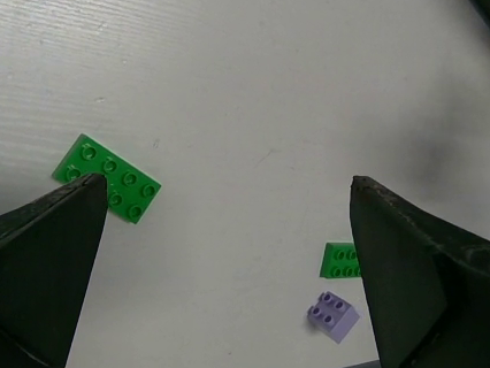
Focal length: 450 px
Claim one: the green plate brick at pixel column 131, row 190 sits left of the lavender brick at pixel column 334, row 314. Claim two: the green plate brick at pixel column 131, row 190 sits right of the lavender brick at pixel column 334, row 314. Which claim is true, the second claim or the first claim?
Answer: the first claim
If the frame were rotated by one half-turn, where would the green plate brick at pixel column 131, row 190 sit relative to the lavender brick at pixel column 334, row 314, left or right?
Answer: right
